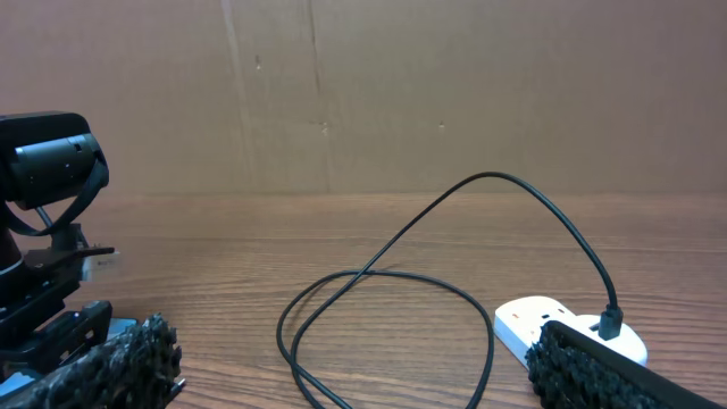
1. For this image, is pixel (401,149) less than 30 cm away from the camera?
No
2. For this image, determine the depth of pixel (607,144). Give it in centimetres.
Roughly 54.4 cm
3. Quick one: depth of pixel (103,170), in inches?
Roughly 12.0 in
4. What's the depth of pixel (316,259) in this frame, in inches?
Roughly 18.3 in
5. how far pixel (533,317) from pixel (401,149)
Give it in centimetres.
Roughly 35.5 cm
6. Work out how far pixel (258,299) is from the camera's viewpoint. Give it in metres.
Roughly 0.404 m
